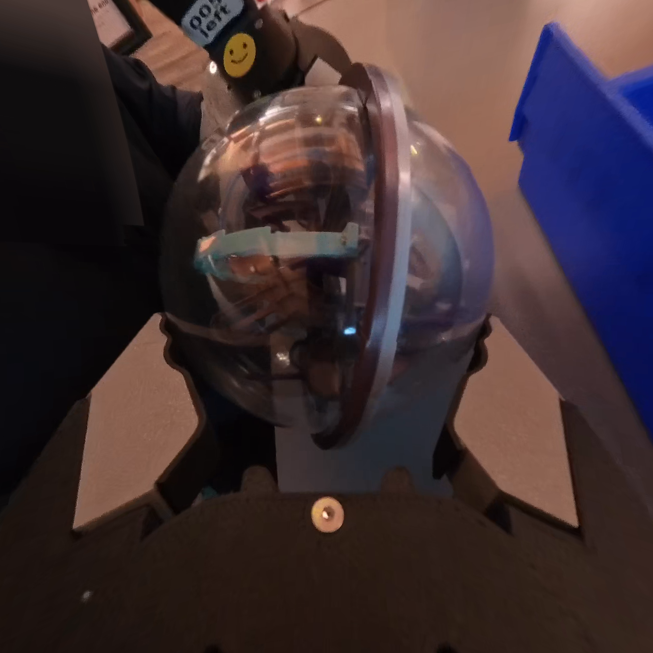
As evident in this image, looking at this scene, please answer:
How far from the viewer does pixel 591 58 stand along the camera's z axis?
0.816 feet

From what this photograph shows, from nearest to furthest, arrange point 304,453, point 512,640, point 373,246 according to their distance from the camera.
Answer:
point 512,640
point 373,246
point 304,453

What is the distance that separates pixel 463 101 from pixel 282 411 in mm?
349

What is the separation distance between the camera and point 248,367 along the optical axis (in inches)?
4.05

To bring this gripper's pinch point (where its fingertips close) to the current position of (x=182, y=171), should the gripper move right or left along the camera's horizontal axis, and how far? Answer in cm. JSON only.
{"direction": "left", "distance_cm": 5.8}

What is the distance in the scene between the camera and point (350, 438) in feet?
0.31

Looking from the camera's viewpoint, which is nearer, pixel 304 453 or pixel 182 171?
pixel 182 171

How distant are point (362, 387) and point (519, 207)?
0.744 feet

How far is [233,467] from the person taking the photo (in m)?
0.36

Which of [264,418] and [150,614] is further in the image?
[264,418]

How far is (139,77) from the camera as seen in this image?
31.5 cm

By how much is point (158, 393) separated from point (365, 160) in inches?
3.65

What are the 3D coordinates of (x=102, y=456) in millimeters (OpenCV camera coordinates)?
(-51, 30, 63)

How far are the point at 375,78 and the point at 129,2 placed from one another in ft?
2.42

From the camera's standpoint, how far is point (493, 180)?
0.23 meters

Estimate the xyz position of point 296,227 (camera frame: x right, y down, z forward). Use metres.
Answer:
(-0.010, -0.033, 0.092)

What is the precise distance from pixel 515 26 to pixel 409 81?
117mm

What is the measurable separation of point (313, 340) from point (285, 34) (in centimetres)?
20.9

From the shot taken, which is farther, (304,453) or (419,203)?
(304,453)

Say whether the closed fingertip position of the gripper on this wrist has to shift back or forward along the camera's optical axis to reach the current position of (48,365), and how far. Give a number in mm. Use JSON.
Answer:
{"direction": "forward", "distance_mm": 55}

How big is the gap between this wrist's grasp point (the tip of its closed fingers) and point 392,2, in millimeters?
515

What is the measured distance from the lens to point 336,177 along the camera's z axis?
8.8cm

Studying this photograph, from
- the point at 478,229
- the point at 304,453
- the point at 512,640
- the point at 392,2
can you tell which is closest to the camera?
the point at 512,640

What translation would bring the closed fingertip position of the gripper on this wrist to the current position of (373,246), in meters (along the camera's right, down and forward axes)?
(0.013, -0.008, -0.077)

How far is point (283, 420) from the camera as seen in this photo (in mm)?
109

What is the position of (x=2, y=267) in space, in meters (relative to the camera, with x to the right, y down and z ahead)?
(-0.220, -0.040, 0.186)

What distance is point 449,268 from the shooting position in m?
0.09
